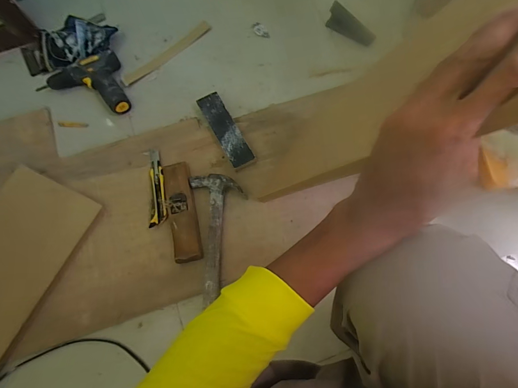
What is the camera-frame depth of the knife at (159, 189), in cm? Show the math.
Edge pixels: (158, 150), (157, 225)
True size across the view ≈ 17.6 cm
Size in pixels = √((158 - 157)² + (225 - 150)²) = 75 px
Focal length ≈ 310 px
Depth = focal length × true size / size in pixels = 310 × 17.6 / 75 = 72.7 cm
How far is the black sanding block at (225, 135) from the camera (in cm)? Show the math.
Edge pixels: (204, 96), (246, 165)
True size across the view ≈ 20.1 cm
Size in pixels = √((246 - 204)² + (165 - 96)²) = 81 px
Depth = focal length × true size / size in pixels = 310 × 20.1 / 81 = 76.9 cm
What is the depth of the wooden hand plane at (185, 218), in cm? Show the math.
Edge pixels: (174, 163), (190, 261)
True size across the view ≈ 22.5 cm
Size in pixels = √((190 - 174)² + (261 - 163)²) = 99 px
Depth = focal length × true size / size in pixels = 310 × 22.5 / 99 = 70.5 cm
